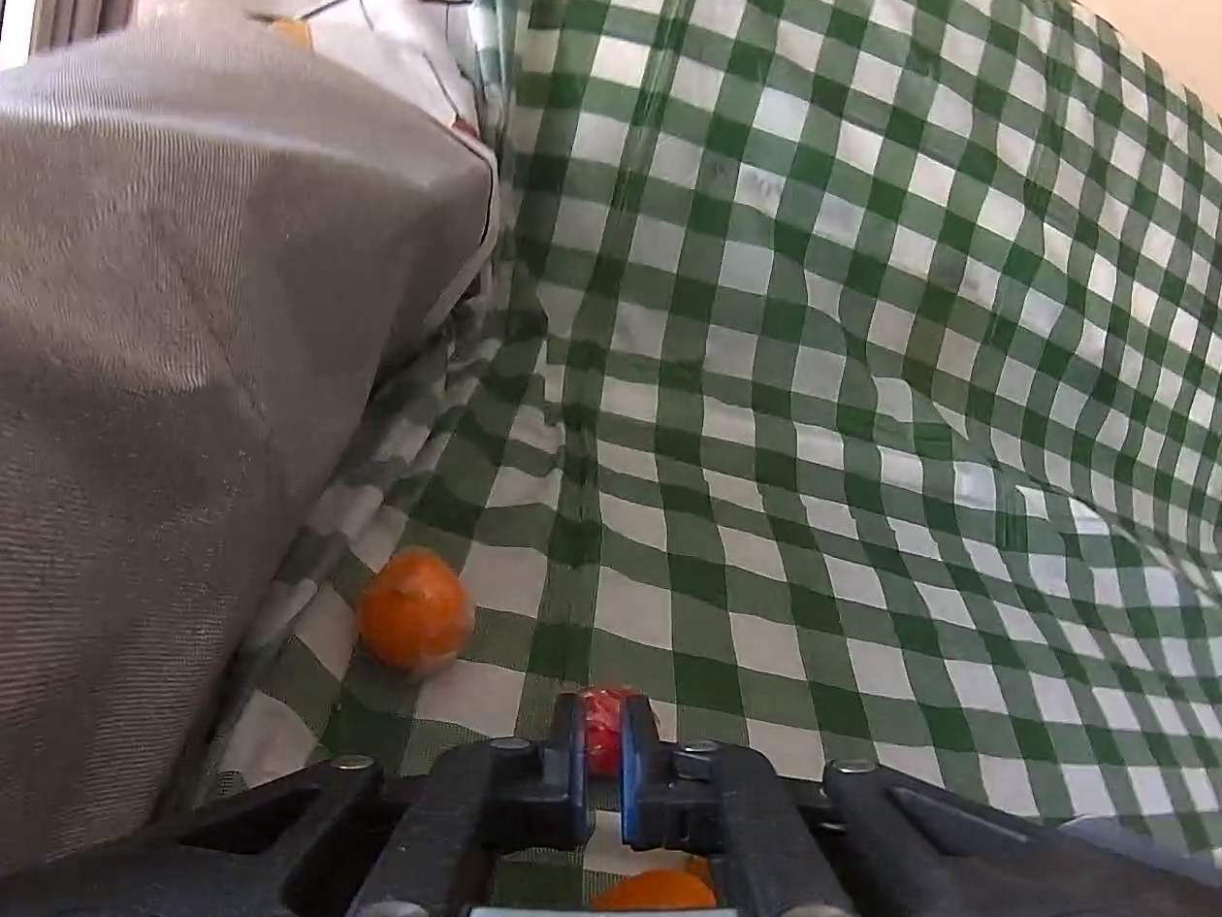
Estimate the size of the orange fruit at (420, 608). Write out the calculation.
Real size ≈ 3.6 cm
Edges: (380, 660), (451, 570)
Size in the image = √((451 - 380)² + (660 - 570)²) = 115 px
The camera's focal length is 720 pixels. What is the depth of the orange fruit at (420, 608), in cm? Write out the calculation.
Depth = focal length × real size / size in the image = 720 × 3.6 / 115 = 22.5 cm
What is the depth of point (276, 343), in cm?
16.2
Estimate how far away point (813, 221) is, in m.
0.438
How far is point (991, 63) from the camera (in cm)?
39.1
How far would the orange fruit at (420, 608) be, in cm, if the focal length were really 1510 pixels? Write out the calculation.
Depth = focal length × real size / size in the image = 1510 × 3.6 / 115 = 47.3 cm
